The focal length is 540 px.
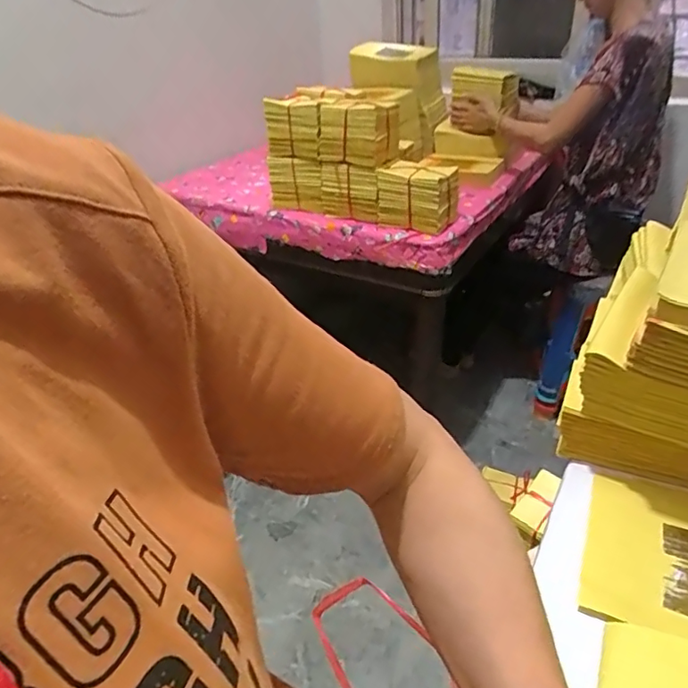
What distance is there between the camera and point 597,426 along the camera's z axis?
21.20 inches

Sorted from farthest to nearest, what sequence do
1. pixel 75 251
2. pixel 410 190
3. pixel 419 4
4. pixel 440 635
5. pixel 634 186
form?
pixel 419 4 > pixel 634 186 > pixel 410 190 > pixel 440 635 > pixel 75 251

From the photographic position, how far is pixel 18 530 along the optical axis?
13.4cm

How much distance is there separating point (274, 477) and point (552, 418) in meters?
1.850

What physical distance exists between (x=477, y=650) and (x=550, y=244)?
4.979 ft

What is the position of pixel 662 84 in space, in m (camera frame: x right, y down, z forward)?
(0.877, -0.715, 1.456)

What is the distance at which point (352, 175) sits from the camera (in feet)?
4.452

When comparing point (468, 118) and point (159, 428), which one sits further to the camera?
point (468, 118)

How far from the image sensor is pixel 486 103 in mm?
1630

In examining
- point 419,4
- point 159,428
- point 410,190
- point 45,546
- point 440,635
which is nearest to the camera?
point 45,546

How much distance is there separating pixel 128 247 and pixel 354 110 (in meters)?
1.224

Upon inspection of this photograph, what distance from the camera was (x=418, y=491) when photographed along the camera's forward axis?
11.50 inches

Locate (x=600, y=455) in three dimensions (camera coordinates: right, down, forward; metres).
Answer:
(0.269, 0.117, 0.560)

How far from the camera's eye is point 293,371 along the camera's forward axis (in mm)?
239

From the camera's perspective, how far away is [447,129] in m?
1.751

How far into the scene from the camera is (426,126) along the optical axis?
5.726 ft

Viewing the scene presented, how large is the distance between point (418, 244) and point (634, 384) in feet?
2.884

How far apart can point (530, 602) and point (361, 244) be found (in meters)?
1.182

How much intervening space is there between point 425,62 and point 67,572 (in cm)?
169.9

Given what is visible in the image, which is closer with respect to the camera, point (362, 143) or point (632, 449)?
point (632, 449)

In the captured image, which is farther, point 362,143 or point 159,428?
point 362,143

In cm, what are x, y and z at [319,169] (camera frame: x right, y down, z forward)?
(-6.3, -45.5, 140.3)

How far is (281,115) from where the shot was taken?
4.568 ft
